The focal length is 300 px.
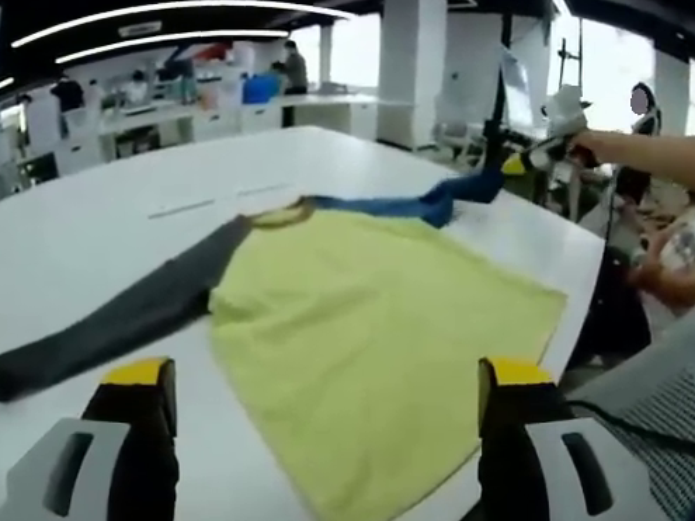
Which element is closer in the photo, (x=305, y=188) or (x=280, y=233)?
(x=280, y=233)

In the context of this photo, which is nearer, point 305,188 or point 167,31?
point 305,188

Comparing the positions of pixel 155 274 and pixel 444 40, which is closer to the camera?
pixel 155 274

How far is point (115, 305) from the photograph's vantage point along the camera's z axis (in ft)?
0.849

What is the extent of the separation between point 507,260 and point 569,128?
0.231 metres

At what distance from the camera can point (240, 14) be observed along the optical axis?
432.0 cm

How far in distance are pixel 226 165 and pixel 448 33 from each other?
16.835ft

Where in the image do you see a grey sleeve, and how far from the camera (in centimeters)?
[104,334], 22.0 centimeters

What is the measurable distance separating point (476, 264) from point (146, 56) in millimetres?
6863

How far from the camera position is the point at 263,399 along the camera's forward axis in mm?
210

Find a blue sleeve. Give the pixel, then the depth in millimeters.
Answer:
[426, 205], 529 millimeters

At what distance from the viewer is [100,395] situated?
0.065 m

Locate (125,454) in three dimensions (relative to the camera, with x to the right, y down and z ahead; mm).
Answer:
(-58, 55, 51)

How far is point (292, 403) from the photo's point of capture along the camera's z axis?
20.9 cm

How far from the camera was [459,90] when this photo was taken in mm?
4043

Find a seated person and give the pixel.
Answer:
(691, 250)

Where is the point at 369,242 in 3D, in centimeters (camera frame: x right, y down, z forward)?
(3.1, -2.5, 41.2)

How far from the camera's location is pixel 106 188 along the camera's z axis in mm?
551

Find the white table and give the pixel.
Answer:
[32,257]

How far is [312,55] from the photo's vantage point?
512.5cm

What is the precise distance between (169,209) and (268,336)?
364 millimetres
